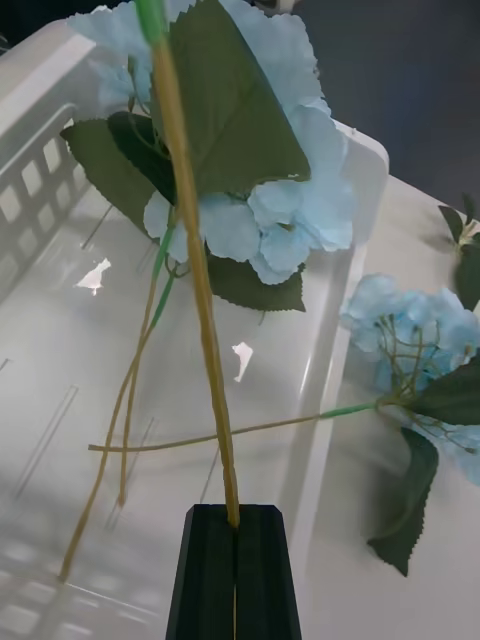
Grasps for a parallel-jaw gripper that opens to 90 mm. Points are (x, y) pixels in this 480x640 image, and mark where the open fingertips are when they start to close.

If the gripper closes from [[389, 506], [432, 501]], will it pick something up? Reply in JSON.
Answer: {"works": true}

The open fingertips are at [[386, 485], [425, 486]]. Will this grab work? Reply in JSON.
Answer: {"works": true}

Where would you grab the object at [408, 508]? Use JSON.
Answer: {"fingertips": [[371, 474], [440, 494]]}

